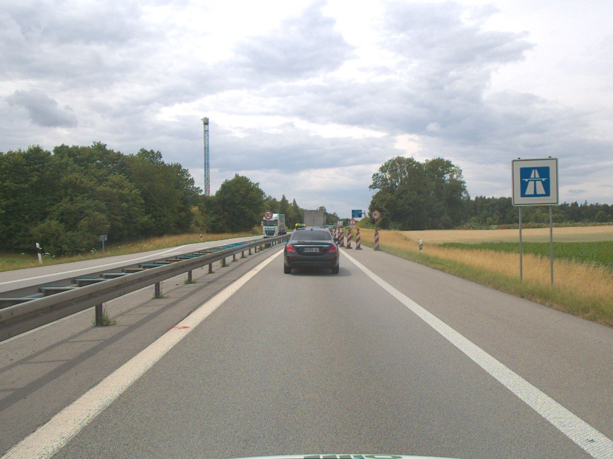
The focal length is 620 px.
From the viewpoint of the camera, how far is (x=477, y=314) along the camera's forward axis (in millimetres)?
10745

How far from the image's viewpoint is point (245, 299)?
1280 centimetres

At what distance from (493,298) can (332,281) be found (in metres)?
5.20

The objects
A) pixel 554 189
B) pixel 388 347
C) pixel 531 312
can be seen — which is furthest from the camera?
pixel 554 189

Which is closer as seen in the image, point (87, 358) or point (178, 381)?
point (178, 381)

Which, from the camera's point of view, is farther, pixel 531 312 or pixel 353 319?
pixel 531 312

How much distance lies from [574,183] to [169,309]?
10.9m

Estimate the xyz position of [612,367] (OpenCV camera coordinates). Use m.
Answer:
(3.35, 1.44, 6.72)

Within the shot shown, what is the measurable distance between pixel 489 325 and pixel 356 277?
30.8 ft

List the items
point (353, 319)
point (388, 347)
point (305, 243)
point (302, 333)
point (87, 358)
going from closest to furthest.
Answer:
point (87, 358) < point (388, 347) < point (302, 333) < point (353, 319) < point (305, 243)

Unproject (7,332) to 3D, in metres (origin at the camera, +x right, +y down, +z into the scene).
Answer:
(-2.89, 0.96, 6.06)

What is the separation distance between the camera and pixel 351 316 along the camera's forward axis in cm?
1042

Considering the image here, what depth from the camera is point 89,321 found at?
10.7 m

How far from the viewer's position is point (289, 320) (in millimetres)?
9967

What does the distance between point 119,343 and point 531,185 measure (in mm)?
12909

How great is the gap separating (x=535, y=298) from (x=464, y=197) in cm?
508

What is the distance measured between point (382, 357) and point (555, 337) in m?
2.81

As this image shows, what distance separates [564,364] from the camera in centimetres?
682

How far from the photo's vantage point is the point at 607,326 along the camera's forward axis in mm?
9203

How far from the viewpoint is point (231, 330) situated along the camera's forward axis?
9043 millimetres

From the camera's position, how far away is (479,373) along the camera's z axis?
641cm

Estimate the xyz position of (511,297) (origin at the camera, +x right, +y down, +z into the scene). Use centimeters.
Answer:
(448, 142, 1346)

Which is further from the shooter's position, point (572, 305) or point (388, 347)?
point (572, 305)
